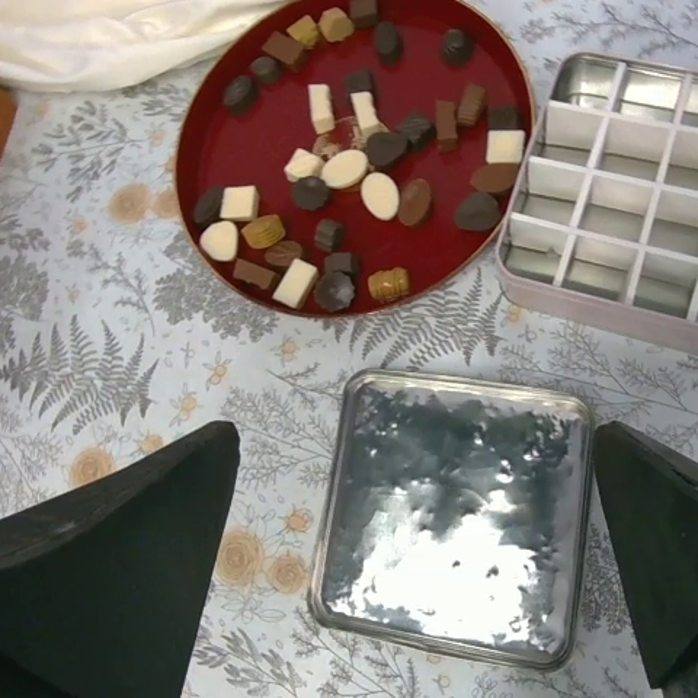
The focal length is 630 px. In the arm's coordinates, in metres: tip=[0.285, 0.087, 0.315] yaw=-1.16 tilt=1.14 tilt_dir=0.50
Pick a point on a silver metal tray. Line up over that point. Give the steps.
Silver metal tray: at (450, 553)
Going straight down, the gripper lands at: (504, 489)
Error right in the picture ≈ -0.038 m
Error up in the picture ≈ -0.043 m
Picture right, in the arm's axes = (cos(yaw), sin(yaw)) = (cos(-1.16), sin(-1.16)) = (0.399, -0.917)
Picture up, in the arm's axes = (-sin(yaw), cos(yaw)) = (0.917, 0.399)
Move = error right · picture right + error up · picture up = -0.038 · (0.399, -0.917) + (-0.043) · (0.917, 0.399) = (-0.055, 0.018) m
New position = tip + move = (0.285, 0.087) + (-0.055, 0.018) = (0.230, 0.105) m
Length of the move = √((-0.055)² + 0.018²) = 0.058 m
Lined up already (within 0.02 m)? 0.058 ≥ 0.02, so no
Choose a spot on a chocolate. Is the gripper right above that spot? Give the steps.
Chocolate: at (415, 195)
Going straight down, the gripper lands at: (504, 489)
Error right in the picture ≈ -0.059 m
Error up in the picture ≈ 0.221 m
Picture right, in the arm's axes = (cos(yaw), sin(yaw)) = (cos(-1.16), sin(-1.16)) = (0.399, -0.917)
Picture up, in the arm's axes = (-sin(yaw), cos(yaw)) = (0.917, 0.399)
Move = error right · picture right + error up · picture up = -0.059 · (0.399, -0.917) + 0.221 · (0.917, 0.399) = (0.179, 0.142) m
New position = tip + move = (0.285, 0.087) + (0.179, 0.142) = (0.464, 0.229) m
Length of the move = √(0.179² + 0.142²) = 0.228 m
Lined up (within 0.02 m)? 0.228 ≥ 0.02, so no
